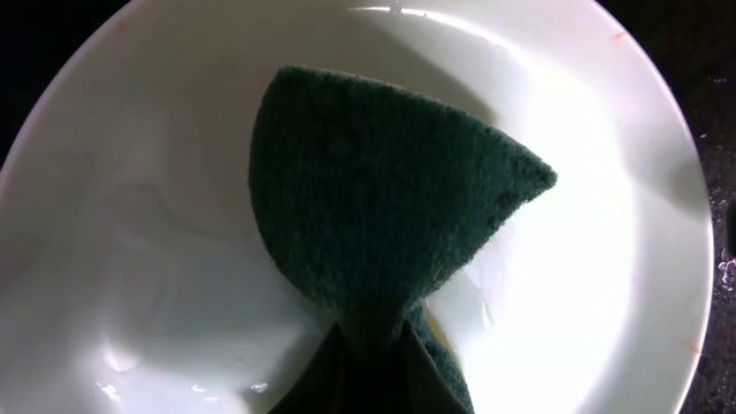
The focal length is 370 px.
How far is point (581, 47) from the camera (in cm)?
10.1
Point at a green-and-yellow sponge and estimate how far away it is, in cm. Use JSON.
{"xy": [381, 197], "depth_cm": 7.3}
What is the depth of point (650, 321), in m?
0.119
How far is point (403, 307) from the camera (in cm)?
7.7
